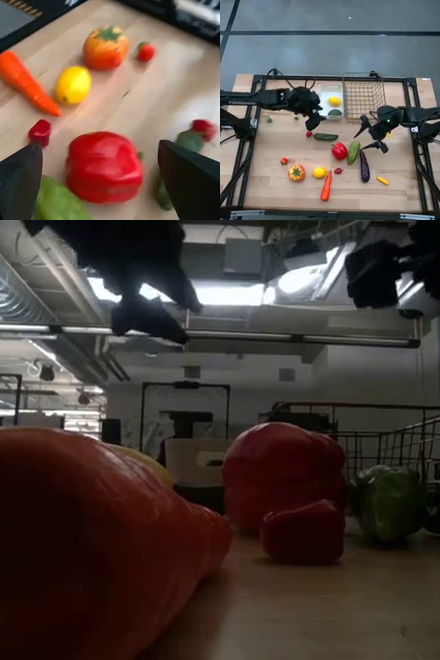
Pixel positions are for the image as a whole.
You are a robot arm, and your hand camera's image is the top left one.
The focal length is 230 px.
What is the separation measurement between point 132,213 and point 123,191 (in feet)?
0.152

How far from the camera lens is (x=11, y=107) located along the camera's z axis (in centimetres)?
32.7

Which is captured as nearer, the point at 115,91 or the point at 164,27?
the point at 115,91

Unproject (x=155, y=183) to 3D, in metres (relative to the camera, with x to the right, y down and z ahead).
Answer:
(0.058, 0.098, 0.311)

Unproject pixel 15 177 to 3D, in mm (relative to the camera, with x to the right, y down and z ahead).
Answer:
(-31, 22, 71)

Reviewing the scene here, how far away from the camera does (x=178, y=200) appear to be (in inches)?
3.62

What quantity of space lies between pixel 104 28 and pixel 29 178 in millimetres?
370

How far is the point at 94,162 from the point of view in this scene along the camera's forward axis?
24.1 cm

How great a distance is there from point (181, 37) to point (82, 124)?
0.380m

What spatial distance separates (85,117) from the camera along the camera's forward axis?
1.155 feet

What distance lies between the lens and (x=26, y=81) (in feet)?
1.091

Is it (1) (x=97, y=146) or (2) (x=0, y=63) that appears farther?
(2) (x=0, y=63)

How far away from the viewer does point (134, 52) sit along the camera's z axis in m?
0.499

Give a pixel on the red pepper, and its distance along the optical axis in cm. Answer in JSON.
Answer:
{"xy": [104, 167], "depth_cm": 23.8}

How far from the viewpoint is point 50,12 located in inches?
20.58

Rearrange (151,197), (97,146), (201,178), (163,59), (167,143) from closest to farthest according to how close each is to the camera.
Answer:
(201,178), (167,143), (97,146), (151,197), (163,59)

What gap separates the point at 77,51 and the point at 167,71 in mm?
186

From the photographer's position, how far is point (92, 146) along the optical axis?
9.85 inches
